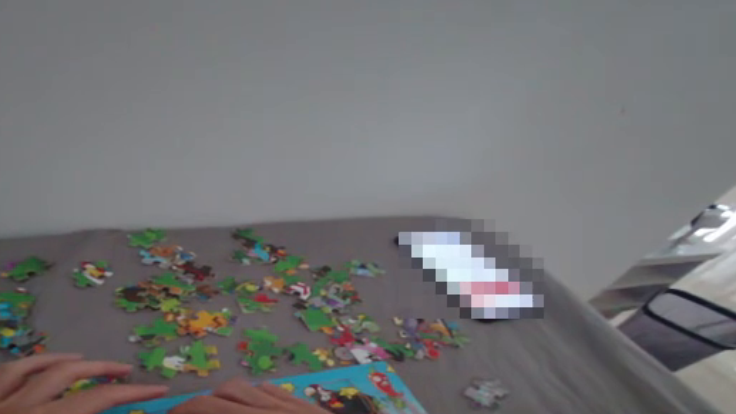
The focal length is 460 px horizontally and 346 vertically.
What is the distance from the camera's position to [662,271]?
1.34 m

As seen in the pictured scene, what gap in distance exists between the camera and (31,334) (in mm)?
268

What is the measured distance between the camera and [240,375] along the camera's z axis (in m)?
0.29

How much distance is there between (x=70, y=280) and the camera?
1.092 feet

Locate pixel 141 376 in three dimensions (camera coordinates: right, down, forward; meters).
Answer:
(-0.152, 0.148, 0.266)

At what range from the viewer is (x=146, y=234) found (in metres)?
0.42

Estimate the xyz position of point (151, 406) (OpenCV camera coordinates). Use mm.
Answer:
(-137, 166, 245)

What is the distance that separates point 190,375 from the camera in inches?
10.99

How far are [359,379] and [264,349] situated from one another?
0.08 metres

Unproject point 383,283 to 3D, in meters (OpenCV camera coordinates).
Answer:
(0.017, 0.095, 0.449)

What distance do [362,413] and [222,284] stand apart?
19.0cm

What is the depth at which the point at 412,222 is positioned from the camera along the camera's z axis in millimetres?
608

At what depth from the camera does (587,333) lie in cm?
44.5

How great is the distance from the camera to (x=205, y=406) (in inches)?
8.46

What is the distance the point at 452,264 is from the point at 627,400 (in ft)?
0.72

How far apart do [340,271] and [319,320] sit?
8.7 centimetres
